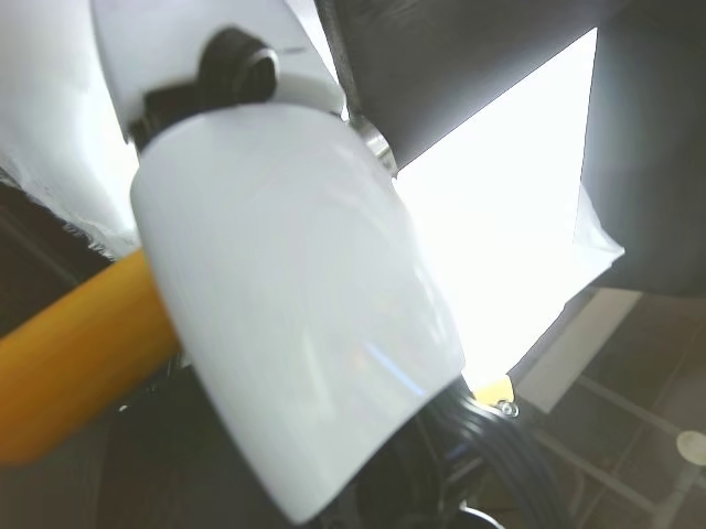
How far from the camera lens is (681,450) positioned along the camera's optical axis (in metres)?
1.853

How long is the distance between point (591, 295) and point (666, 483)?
42.04 inches

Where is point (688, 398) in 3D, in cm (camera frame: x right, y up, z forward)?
(183.1, -58.0, 201.3)

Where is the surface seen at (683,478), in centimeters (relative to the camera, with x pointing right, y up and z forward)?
(163.2, -94.2, 182.8)

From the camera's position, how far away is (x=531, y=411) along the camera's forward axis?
2042 millimetres

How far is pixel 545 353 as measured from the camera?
2115 mm

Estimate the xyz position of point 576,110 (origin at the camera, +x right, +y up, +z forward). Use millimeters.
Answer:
(267, 238, 454)

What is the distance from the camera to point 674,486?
1.819 m

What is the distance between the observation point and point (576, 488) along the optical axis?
1.953 meters

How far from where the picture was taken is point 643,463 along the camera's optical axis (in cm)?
191.2

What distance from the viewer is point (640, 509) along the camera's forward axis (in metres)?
1.810

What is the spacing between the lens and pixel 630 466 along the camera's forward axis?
1.921 meters

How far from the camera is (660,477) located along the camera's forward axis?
1856 mm
